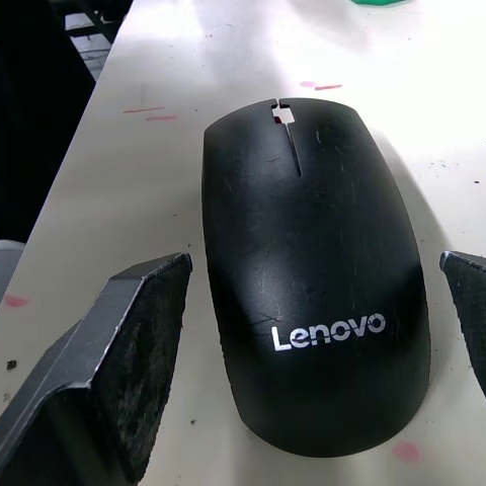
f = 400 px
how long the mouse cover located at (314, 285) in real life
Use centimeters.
10.8
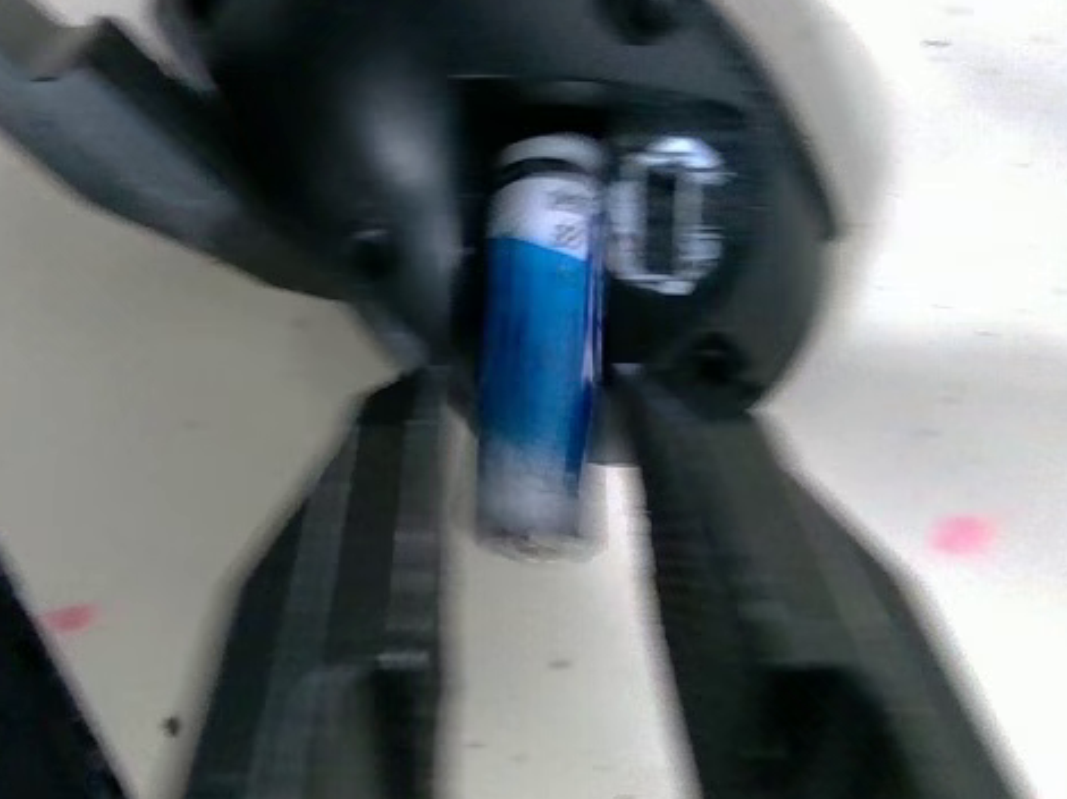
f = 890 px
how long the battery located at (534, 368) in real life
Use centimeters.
4.0
